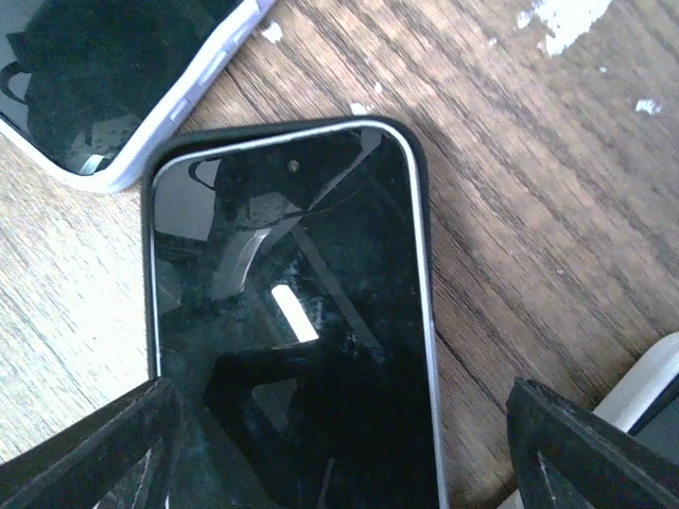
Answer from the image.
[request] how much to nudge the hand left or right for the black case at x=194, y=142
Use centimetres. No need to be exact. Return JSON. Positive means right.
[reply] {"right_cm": -4}
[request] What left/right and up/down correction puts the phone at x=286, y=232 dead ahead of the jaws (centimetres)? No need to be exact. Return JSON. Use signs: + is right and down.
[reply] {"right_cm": -1, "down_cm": -3}
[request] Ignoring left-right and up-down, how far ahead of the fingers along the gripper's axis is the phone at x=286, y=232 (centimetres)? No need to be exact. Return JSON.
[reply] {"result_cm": 2}
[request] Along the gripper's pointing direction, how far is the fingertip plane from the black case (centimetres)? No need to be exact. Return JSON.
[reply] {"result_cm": 4}
